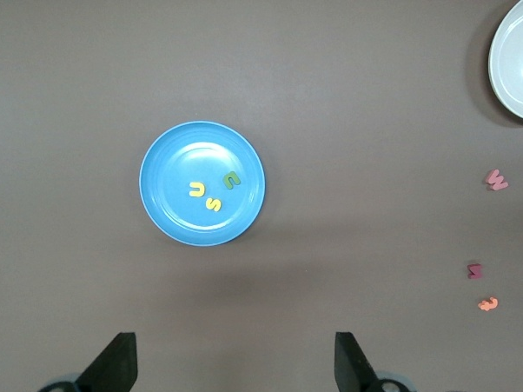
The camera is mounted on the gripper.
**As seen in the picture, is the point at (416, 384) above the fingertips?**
No.

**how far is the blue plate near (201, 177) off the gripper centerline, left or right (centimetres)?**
8.1 centimetres left.

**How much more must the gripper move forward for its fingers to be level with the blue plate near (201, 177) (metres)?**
0.391 metres.

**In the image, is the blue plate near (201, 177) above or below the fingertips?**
Above.

